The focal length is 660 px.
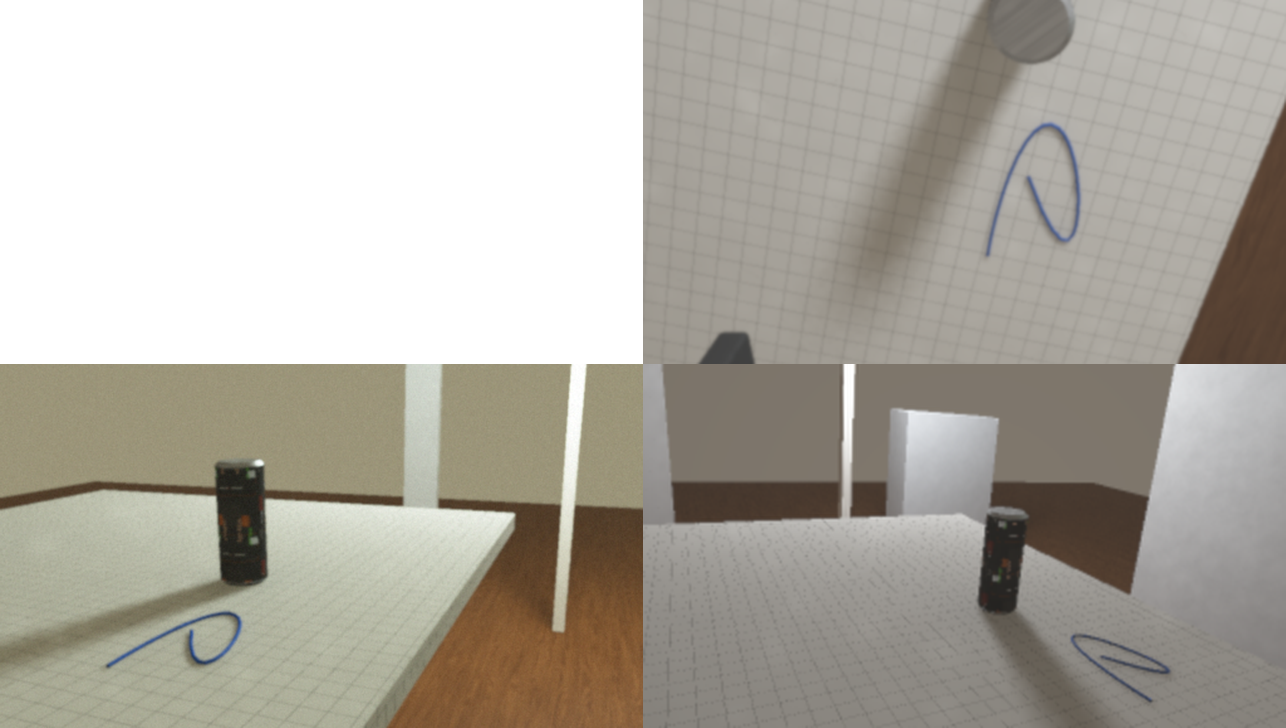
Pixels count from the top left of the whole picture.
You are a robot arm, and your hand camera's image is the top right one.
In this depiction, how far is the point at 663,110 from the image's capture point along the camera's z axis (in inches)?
22.80

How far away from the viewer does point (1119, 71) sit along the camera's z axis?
528 millimetres

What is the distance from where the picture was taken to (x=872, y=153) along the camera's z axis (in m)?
0.58

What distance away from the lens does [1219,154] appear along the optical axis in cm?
55.2

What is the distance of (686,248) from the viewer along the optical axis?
0.64 metres
